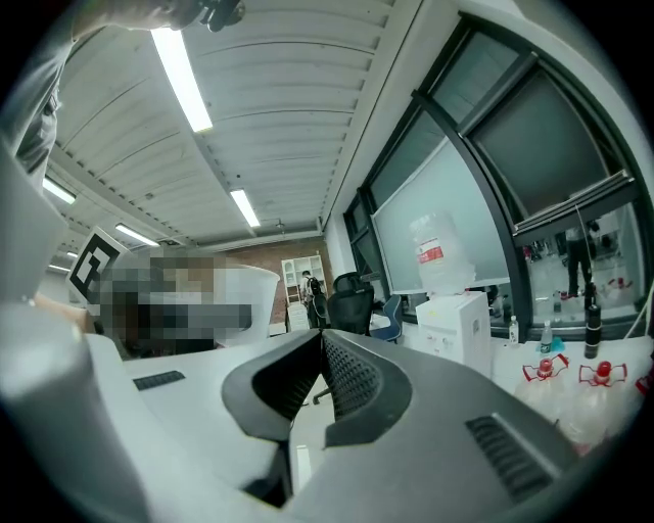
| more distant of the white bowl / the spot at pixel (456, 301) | No white bowl in this image. |
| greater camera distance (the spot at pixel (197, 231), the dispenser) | spot at pixel (197, 231) |
